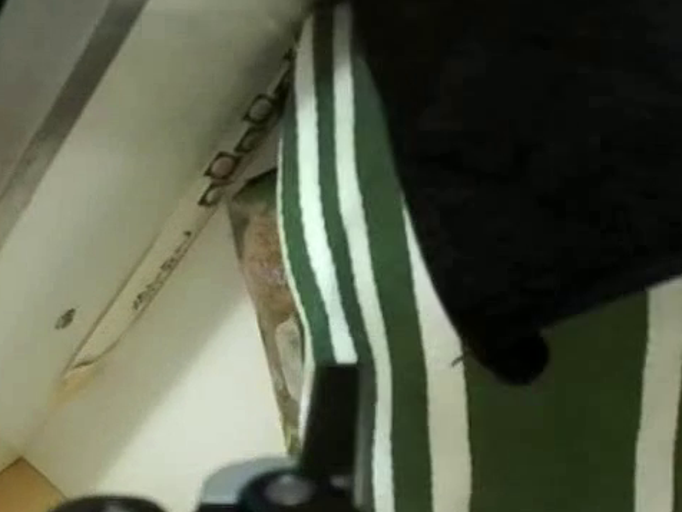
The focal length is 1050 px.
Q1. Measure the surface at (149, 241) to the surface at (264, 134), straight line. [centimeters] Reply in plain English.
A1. Measured in 3D, the distance from the surface at (149, 241) to the surface at (264, 134) is 5.8 centimeters.

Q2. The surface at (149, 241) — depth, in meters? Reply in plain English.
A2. The surface at (149, 241) has a depth from the camera of 0.387 meters.

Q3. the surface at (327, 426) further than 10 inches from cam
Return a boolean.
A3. False

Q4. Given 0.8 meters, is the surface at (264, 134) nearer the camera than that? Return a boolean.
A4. True

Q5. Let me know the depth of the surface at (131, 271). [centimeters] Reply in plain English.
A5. The distance between the lens and the surface at (131, 271) is 39.6 centimeters.

